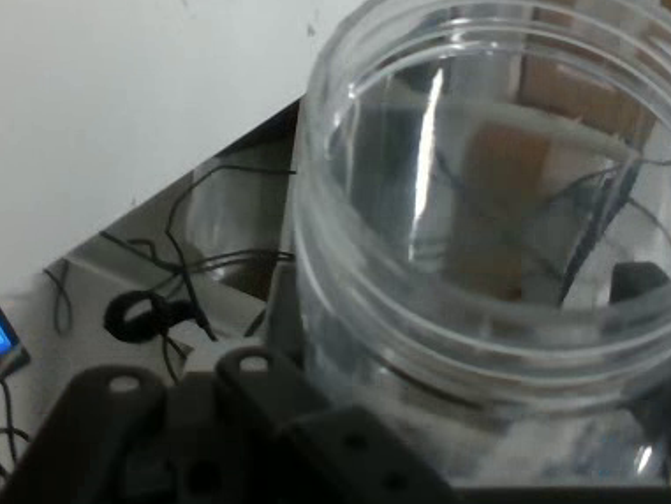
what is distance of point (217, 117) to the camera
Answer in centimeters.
Approximately 57 centimeters
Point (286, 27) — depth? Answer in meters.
Approximately 0.61 meters
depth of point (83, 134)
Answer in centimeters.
Approximately 47 centimeters
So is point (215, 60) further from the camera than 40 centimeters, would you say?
Yes
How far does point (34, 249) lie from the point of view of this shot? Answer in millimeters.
Approximately 473 millimeters
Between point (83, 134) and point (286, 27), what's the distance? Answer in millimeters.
Approximately 177 millimeters
